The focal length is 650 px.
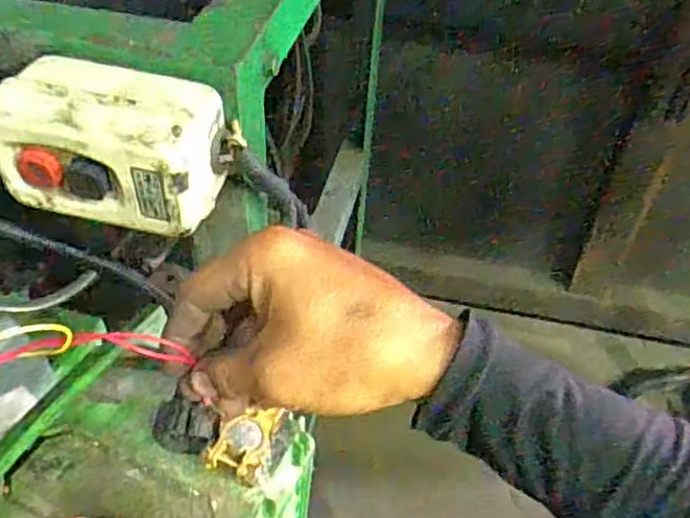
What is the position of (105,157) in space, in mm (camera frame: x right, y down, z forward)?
(-108, -46, 292)

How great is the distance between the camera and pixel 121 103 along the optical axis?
30.0 centimetres

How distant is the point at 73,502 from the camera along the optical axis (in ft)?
1.056

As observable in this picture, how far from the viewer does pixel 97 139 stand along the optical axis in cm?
28.8

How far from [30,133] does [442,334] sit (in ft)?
0.674

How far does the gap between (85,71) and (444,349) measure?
0.713 ft

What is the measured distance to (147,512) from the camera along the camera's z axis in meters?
0.324

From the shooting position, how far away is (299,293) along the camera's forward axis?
0.262 meters

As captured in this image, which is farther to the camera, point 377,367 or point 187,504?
point 187,504

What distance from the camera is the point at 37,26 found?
13.13 inches

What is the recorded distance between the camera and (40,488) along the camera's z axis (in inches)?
12.90

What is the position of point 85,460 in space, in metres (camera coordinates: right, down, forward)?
(-0.139, 0.107, 0.343)

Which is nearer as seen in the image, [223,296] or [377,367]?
[377,367]

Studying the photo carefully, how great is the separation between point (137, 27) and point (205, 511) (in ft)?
0.811

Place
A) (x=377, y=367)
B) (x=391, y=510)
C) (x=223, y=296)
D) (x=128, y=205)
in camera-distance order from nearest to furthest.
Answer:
(x=377, y=367) → (x=223, y=296) → (x=128, y=205) → (x=391, y=510)

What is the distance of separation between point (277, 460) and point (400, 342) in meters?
0.136

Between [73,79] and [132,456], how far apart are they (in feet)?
0.643

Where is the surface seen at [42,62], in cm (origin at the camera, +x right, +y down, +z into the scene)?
(-15.0, -9.8, 32.1)

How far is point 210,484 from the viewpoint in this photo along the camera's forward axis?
13.26 inches

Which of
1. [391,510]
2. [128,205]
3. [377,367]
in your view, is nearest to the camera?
[377,367]

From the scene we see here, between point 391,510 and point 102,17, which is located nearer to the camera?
point 102,17

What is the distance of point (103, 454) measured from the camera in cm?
34.6

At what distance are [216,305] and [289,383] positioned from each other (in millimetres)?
53
